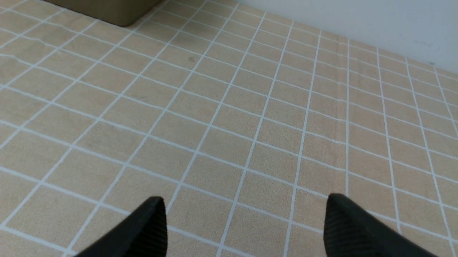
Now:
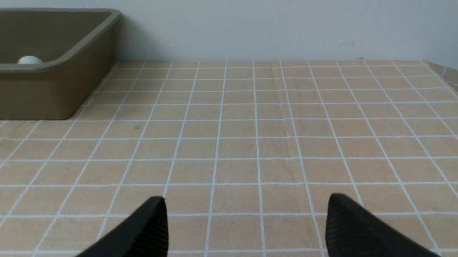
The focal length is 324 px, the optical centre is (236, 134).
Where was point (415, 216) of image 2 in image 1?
[447, 241]
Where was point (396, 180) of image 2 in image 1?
[437, 200]
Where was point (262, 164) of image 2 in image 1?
[307, 138]
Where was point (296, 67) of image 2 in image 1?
[364, 51]
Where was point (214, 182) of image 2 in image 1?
[256, 140]
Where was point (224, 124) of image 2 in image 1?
[278, 85]
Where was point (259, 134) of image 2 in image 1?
[310, 107]
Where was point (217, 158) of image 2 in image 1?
[263, 116]
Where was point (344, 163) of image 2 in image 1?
[390, 165]
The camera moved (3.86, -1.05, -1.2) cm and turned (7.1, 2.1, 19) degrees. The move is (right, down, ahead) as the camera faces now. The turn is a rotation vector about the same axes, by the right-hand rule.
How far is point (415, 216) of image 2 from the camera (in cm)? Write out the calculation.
In image 1: (447, 241)
Lens distortion: small
Without the rotation = (447, 241) rotated by (-7.1, -2.1, -19) degrees = (468, 208)
Shift in x = 468 − 415 = 53 px
Pixels from centre = 468 − 236 = 232 px
Depth = (focal length × move right − pixels from centre × move ahead) ÷ shift = (324 × 3.86 − 232 × (-1.2)) ÷ 53 = (1250.64 − (-278.4)) ÷ 53 = 1529.04 ÷ 53 = 28.8 cm
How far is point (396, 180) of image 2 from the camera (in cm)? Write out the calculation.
In image 1: (437, 200)
Lens distortion: small
Without the rotation = (437, 200) rotated by (-7.1, -2.1, -19) degrees = (442, 172)
Shift in x = 442 − 396 = 46 px
Pixels from centre = 442 − 236 = 206 px
Depth = (focal length × move right − pixels from centre × move ahead) ÷ shift = (324 × 3.86 − 206 × (-1.2)) ÷ 46 = (1250.64 − (-247.2)) ÷ 46 = 1497.84 ÷ 46 = 32.6 cm
